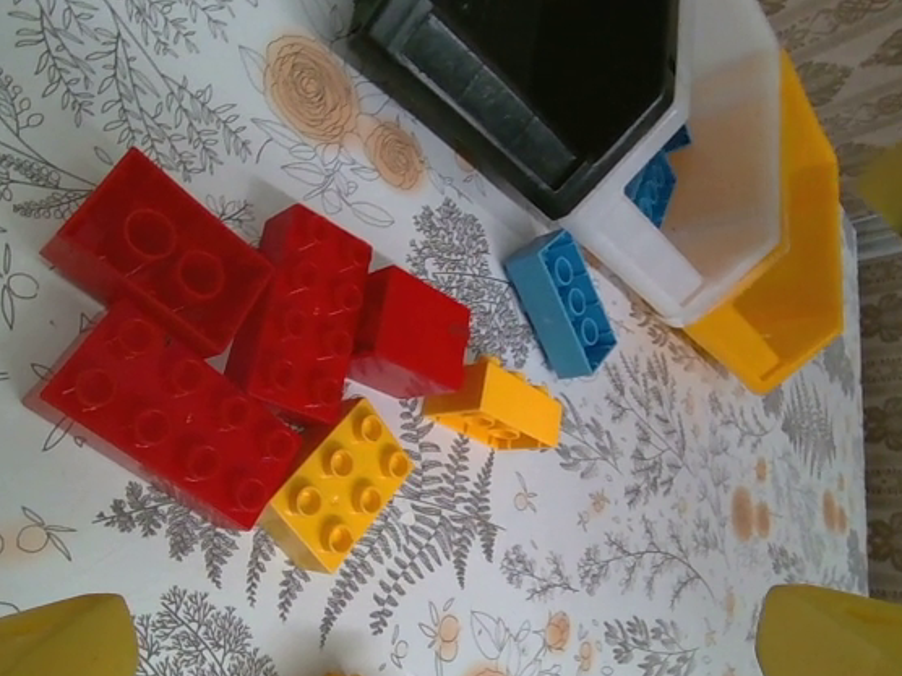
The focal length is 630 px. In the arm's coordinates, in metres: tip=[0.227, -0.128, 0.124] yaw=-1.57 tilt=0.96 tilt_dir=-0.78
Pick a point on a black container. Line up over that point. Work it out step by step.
Black container: at (592, 85)
Spot straight below the gripper: (152, 566)
Offset right in the image ~ 0.156 m
Offset up in the image ~ 0.194 m
Image right, in the arm's axes = (cos(yaw), sin(yaw)) = (cos(-1.57), sin(-1.57)) = (0.001, -1.000)
Image up, in the arm's axes = (-sin(yaw), cos(yaw)) = (1.000, 0.001)
Move = offset right * image right + offset up * image up = 0.156 * (0.001, -1.000) + 0.194 * (1.000, 0.001) = (0.194, -0.156) m
Goal = tip + move = (0.227, -0.128) + (0.194, -0.156) = (0.421, -0.284) m
Distance to move = sqrt(0.194**2 + (-0.156)**2) = 0.249 m
Already lined up (within 0.02 m)? 0.249 >= 0.02, so no
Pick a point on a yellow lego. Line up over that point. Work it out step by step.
Yellow lego: at (354, 467)
Spot straight below the gripper: (152, 566)
Offset right in the image ~ 0.053 m
Offset up in the image ~ 0.027 m
Image right, in the arm's axes = (cos(yaw), sin(yaw)) = (cos(-1.57), sin(-1.57)) = (0.001, -1.000)
Image up, in the arm's axes = (-sin(yaw), cos(yaw)) = (1.000, 0.001)
Move = offset right * image right + offset up * image up = 0.053 * (0.001, -1.000) + 0.027 * (1.000, 0.001) = (0.027, -0.053) m
Goal = tip + move = (0.227, -0.128) + (0.027, -0.053) = (0.254, -0.181) m
Distance to move = sqrt(0.027**2 + (-0.053)**2) = 0.059 m
Already lined up (within 0.02 m)? 0.059 >= 0.02, so no
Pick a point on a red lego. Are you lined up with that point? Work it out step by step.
Red lego: at (141, 240)
Spot straight below the gripper: (152, 566)
Offset right in the image ~ -0.016 m
Offset up in the image ~ 0.083 m
Image right, in the arm's axes = (cos(yaw), sin(yaw)) = (cos(-1.57), sin(-1.57)) = (0.001, -1.000)
Image up, in the arm's axes = (-sin(yaw), cos(yaw)) = (1.000, 0.001)
Move = offset right * image right + offset up * image up = -0.016 * (0.001, -1.000) + 0.083 * (1.000, 0.001) = (0.083, 0.016) m
Goal = tip + move = (0.227, -0.128) + (0.083, 0.016) = (0.310, -0.112) m
Distance to move = sqrt(0.083**2 + 0.016**2) = 0.085 m
Lined up (within 0.02 m)? 0.085 >= 0.02, so no
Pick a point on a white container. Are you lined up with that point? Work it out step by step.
White container: at (722, 227)
Spot straight below the gripper: (152, 566)
Offset right in the image ~ 0.274 m
Offset up in the image ~ 0.161 m
Image right, in the arm's axes = (cos(yaw), sin(yaw)) = (cos(-1.57), sin(-1.57)) = (0.001, -1.000)
Image up, in the arm's axes = (-sin(yaw), cos(yaw)) = (1.000, 0.001)
Move = offset right * image right + offset up * image up = 0.274 * (0.001, -1.000) + 0.161 * (1.000, 0.001) = (0.161, -0.274) m
Goal = tip + move = (0.227, -0.128) + (0.161, -0.274) = (0.388, -0.402) m
Distance to move = sqrt(0.161**2 + (-0.274)**2) = 0.318 m
Lined up (within 0.02 m)? 0.318 >= 0.02, so no
